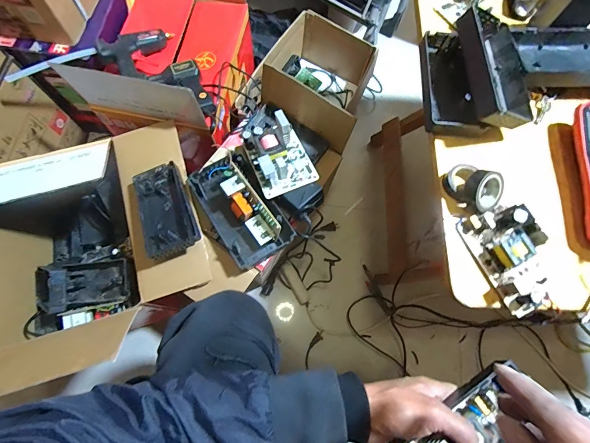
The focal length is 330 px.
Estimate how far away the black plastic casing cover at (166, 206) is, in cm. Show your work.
Opposite edges: (146, 170), (177, 256)
Physical span ~ 17.5 cm
Span in the image = sqrt((177 - 146)**2 + (256 - 170)**2) = 91 px
Distance from the camera = focal length * physical span / span in the image = 330 * 17.5 / 91 = 63.5 cm
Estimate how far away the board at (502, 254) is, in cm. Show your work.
Opposite edges: (473, 214), (535, 311)
Physical span ~ 13.3 cm
Span in the image = sqrt((535 - 473)**2 + (311 - 214)**2) = 115 px
Distance from the camera = focal length * physical span / span in the image = 330 * 13.3 / 115 = 38.2 cm
